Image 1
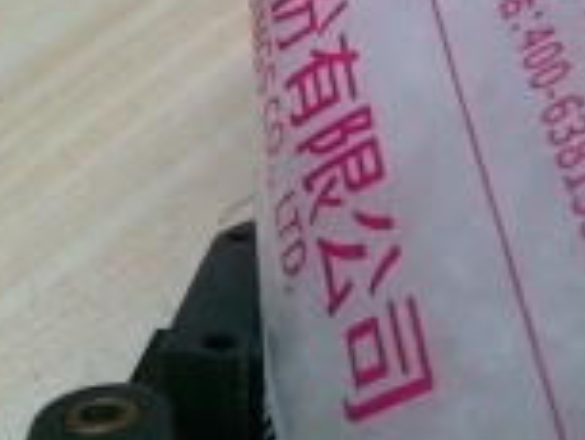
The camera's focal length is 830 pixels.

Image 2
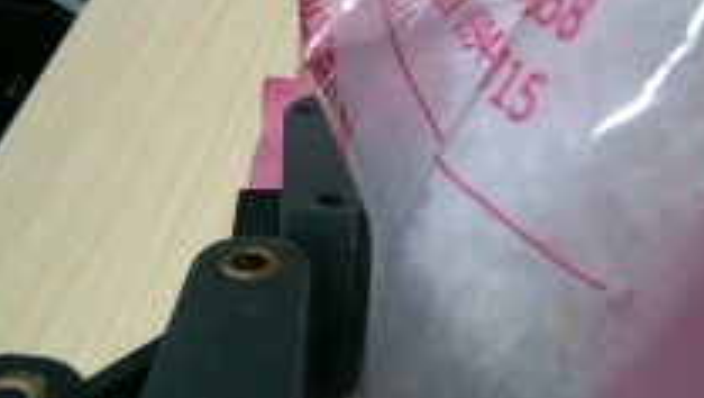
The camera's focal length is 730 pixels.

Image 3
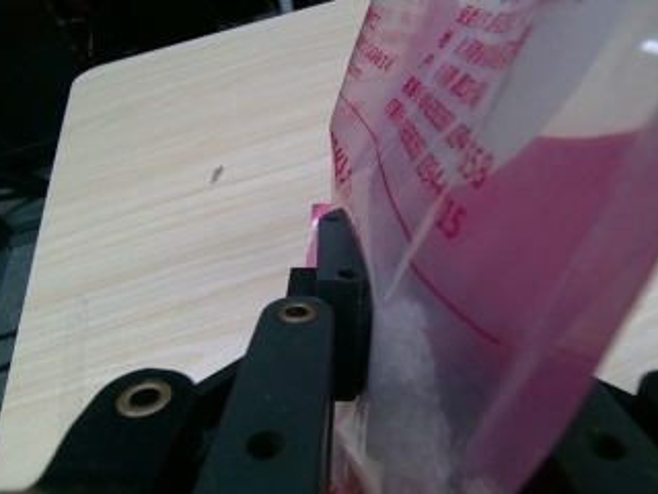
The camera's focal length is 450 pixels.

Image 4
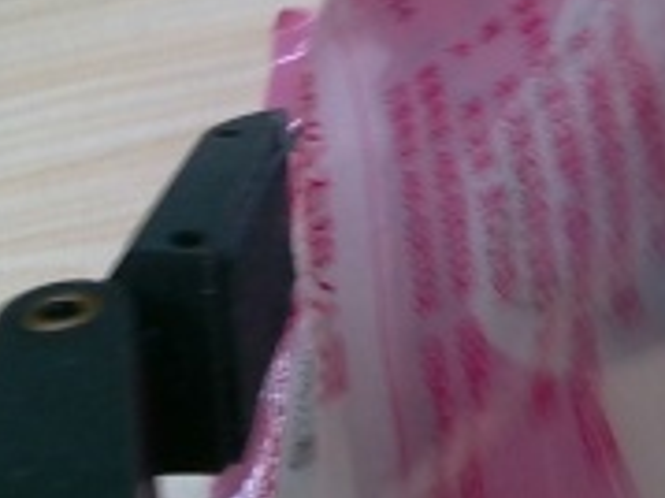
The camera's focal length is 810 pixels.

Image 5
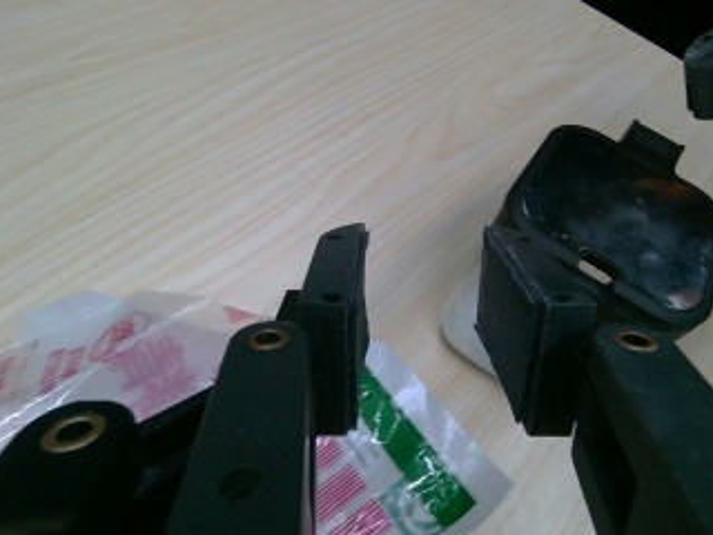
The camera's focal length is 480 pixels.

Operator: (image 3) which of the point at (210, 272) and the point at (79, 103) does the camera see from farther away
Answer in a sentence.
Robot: The point at (79, 103) lies farther out.
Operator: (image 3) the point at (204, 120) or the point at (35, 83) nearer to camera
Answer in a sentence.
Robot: I'd say the point at (204, 120).
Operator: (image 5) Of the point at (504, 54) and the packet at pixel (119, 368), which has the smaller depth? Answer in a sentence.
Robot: The closer one is the packet at pixel (119, 368).
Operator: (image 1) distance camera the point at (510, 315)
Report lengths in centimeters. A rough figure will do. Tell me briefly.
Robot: 5 centimeters.
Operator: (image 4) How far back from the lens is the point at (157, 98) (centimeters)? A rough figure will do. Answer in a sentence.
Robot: The camera is 20 centimeters from the point at (157, 98).
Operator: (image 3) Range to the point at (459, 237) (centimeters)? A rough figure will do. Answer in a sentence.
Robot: It's 6 centimeters away.
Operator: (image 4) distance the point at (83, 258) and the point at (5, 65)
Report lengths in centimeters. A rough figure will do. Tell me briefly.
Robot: Approximately 7 centimeters.
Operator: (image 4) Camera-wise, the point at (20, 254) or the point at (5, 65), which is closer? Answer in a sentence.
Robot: The point at (20, 254) is nearer.
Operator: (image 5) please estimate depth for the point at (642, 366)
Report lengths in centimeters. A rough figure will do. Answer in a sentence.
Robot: The point at (642, 366) sits about 6 centimeters away.
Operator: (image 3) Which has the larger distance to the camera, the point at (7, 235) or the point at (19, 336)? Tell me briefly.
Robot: The point at (7, 235), by depth.
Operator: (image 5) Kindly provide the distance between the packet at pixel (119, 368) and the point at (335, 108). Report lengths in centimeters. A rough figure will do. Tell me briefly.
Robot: Somewhere around 21 centimeters.
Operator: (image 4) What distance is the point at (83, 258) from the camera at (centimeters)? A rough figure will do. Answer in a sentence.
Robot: I'd estimate 18 centimeters.
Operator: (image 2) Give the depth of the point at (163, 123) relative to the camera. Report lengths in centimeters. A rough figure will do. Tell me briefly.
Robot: Somewhere near 35 centimeters.
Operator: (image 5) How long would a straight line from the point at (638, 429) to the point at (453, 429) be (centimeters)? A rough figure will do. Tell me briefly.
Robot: Estimated: 9 centimeters.
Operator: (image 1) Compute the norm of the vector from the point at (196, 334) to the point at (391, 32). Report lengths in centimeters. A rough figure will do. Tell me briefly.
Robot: Estimated: 3 centimeters.
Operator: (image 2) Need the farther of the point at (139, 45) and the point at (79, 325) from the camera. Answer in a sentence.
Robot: The point at (139, 45) is deeper.
